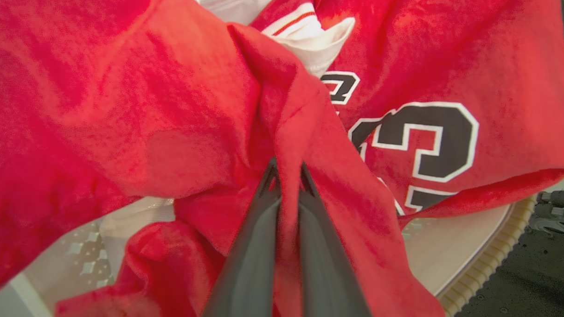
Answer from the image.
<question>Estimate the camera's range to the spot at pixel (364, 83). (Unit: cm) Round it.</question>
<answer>around 16 cm</answer>
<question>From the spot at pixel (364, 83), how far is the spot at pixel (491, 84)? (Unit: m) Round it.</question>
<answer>around 0.07 m</answer>
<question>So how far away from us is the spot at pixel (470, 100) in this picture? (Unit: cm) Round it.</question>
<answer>around 12 cm</answer>
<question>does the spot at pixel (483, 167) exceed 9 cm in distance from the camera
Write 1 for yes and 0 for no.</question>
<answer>1</answer>
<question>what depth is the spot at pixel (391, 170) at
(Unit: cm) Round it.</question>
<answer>around 14 cm</answer>
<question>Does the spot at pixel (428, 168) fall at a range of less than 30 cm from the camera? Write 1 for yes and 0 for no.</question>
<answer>1</answer>
